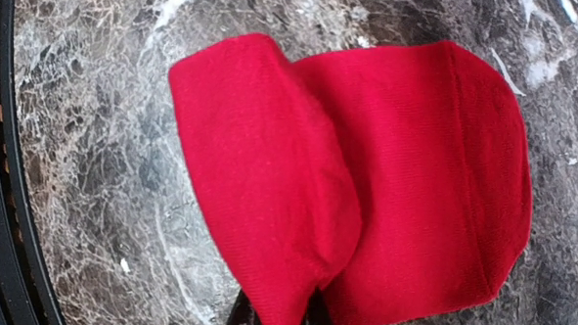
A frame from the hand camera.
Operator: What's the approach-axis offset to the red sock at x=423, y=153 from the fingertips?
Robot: 2.5 centimeters
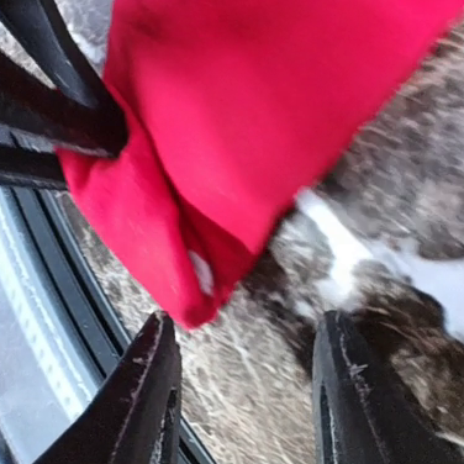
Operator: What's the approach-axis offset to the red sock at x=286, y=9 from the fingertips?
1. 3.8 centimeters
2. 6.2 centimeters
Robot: 1
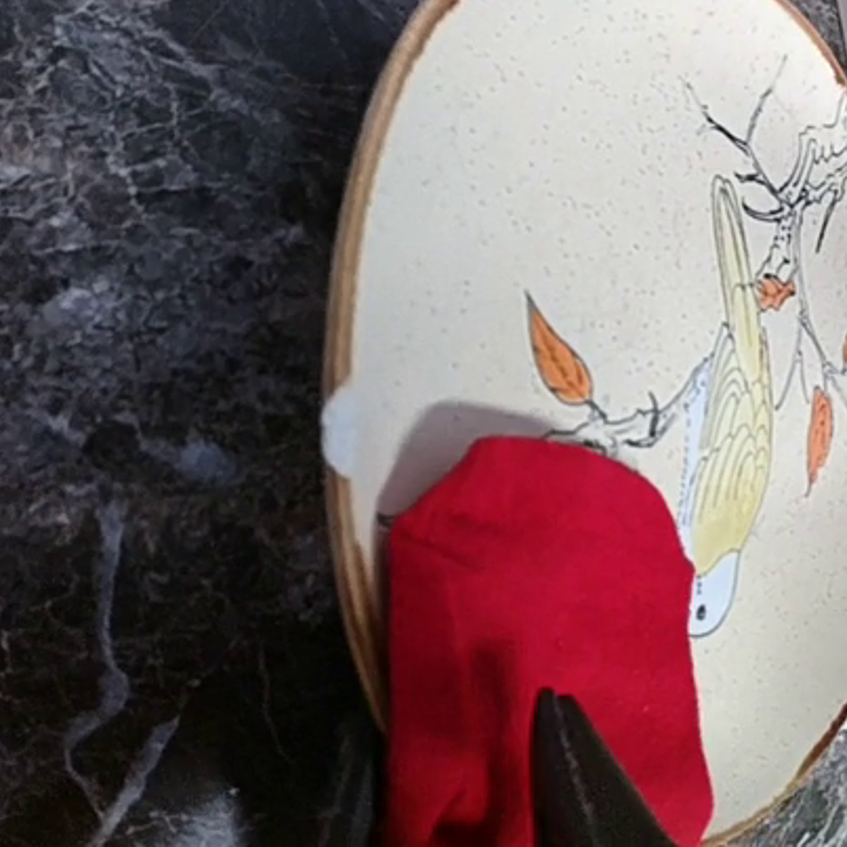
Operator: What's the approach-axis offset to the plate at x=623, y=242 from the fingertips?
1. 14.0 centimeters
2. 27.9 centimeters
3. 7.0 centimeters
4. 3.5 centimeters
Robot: 3
